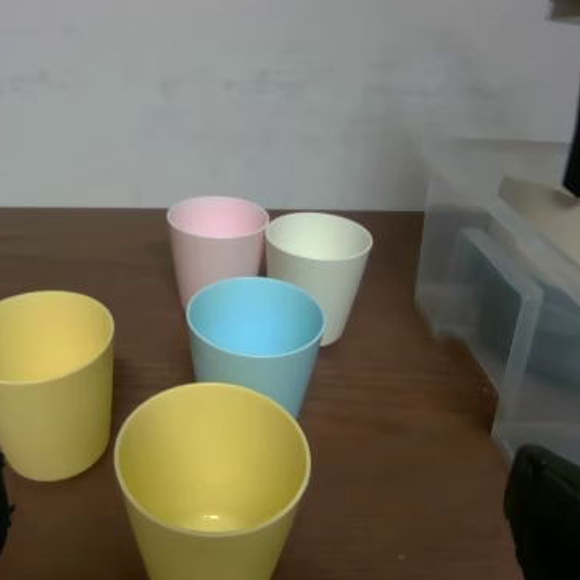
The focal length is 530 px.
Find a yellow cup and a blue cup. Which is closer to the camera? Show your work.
Yellow cup: pixel (34, 347), depth ~ 29.3 cm
Blue cup: pixel (255, 319), depth ~ 32.2 cm
Compare the depths: 29.3 < 32.2
Closer: yellow cup
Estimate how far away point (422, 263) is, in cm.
43.9
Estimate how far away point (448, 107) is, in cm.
55.4
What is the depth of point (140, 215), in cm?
58.5
